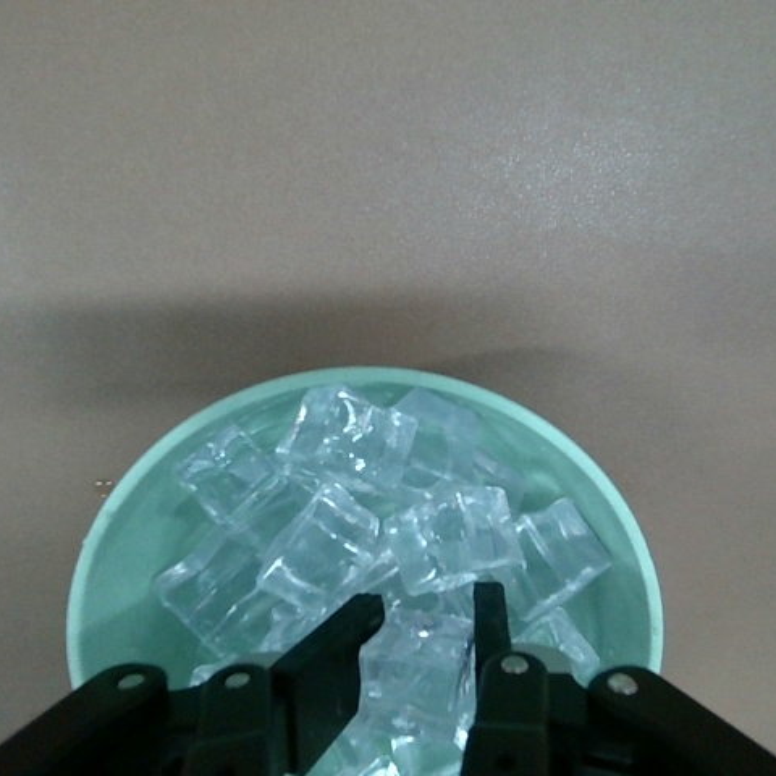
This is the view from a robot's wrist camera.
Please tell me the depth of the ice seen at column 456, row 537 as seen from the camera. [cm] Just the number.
16

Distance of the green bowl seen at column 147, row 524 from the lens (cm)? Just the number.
15

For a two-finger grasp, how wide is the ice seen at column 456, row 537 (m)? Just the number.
0.03

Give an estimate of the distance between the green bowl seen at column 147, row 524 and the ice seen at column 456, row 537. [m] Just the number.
0.07

